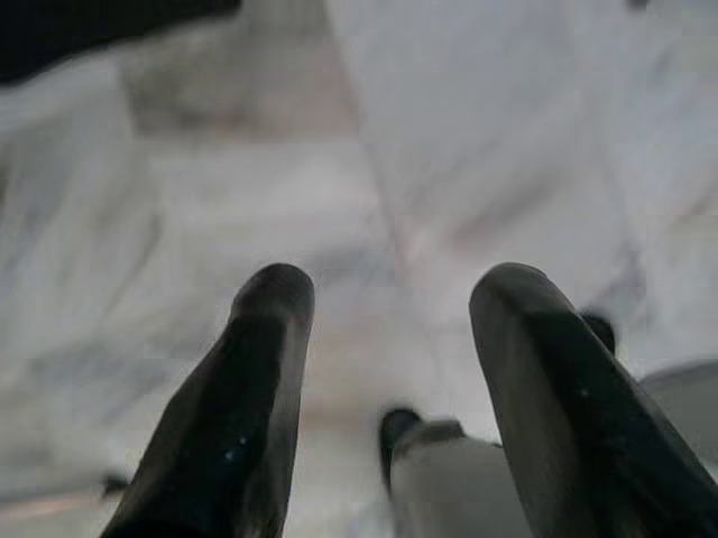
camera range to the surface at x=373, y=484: 587mm
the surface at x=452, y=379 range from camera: 591mm
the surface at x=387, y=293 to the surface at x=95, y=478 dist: 457mm
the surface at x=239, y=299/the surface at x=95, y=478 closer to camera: the surface at x=239, y=299
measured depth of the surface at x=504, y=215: 632mm
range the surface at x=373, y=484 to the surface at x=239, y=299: 571mm
